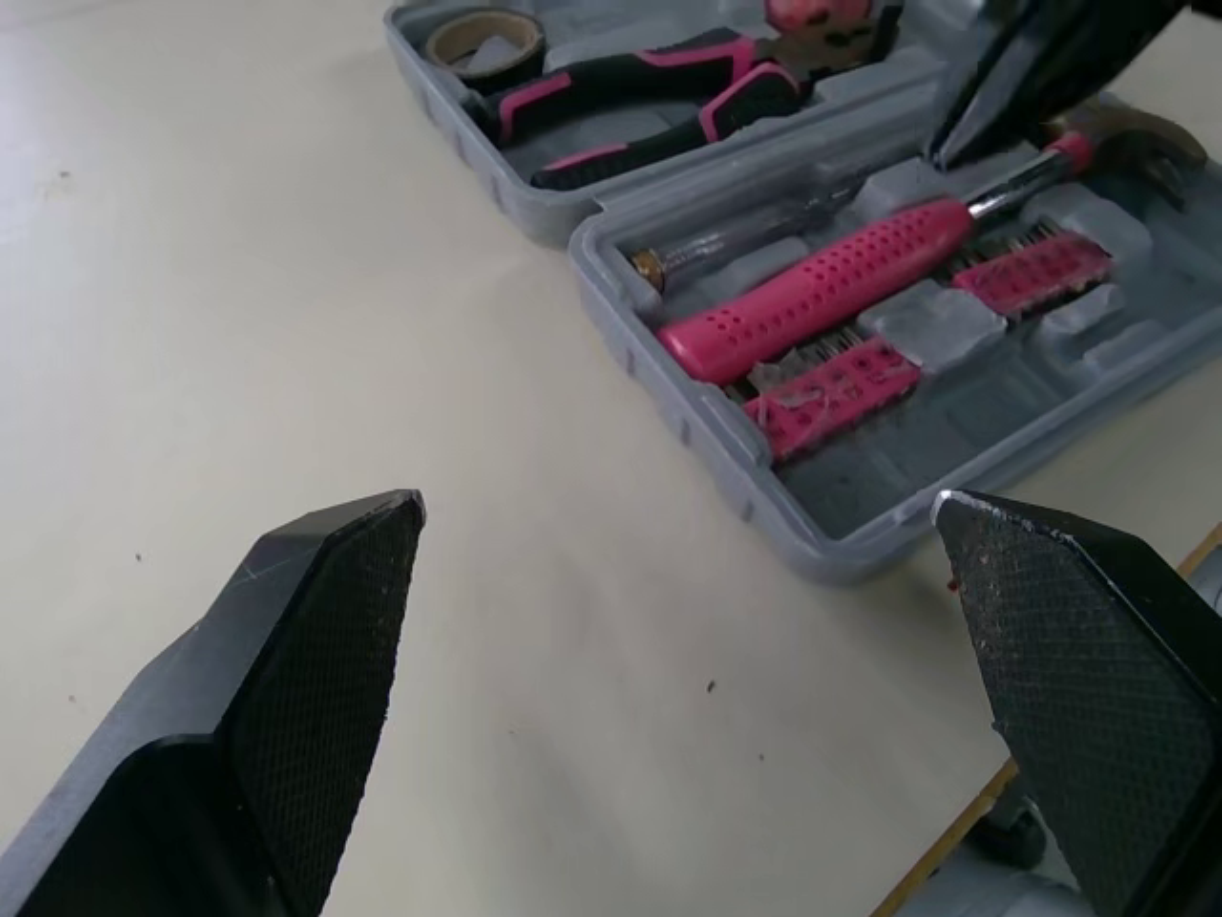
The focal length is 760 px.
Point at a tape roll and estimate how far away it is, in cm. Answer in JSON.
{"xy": [478, 33], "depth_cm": 26.5}
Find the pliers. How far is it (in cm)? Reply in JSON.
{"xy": [745, 77], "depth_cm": 24.5}
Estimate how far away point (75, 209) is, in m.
0.241
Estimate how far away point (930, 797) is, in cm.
15.0
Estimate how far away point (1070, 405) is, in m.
0.181
